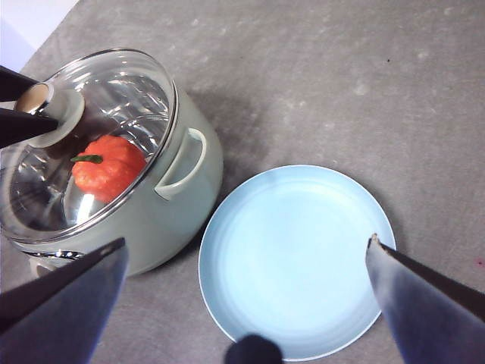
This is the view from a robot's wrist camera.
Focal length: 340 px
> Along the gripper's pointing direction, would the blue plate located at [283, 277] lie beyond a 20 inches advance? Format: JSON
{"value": false}
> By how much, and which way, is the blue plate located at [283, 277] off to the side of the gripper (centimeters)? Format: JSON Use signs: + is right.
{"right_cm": 3.7}
